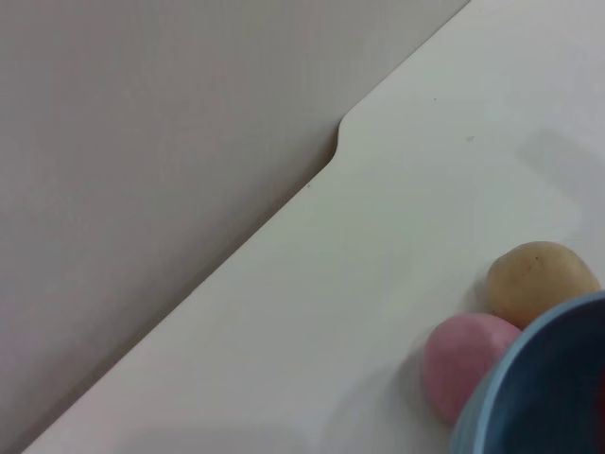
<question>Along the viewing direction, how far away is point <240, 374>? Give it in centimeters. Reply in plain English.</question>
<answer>The range from the camera to point <240, 374> is 33.7 centimeters.</answer>
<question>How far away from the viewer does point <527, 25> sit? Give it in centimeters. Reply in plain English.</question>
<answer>Looking through the camera, point <527, 25> is about 55.0 centimeters away.</answer>
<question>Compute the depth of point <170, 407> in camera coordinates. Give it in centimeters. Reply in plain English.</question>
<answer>Point <170, 407> has a depth from the camera of 32.7 centimeters.</answer>
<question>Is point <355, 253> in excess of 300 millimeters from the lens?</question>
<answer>yep</answer>
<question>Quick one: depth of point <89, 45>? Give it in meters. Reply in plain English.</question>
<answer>Relative to the camera, point <89, 45> sits at a depth of 0.265 meters.</answer>
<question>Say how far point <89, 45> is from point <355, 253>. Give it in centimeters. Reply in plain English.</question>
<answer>Measured point to point, point <89, 45> and point <355, 253> are 20.9 centimeters apart.</answer>
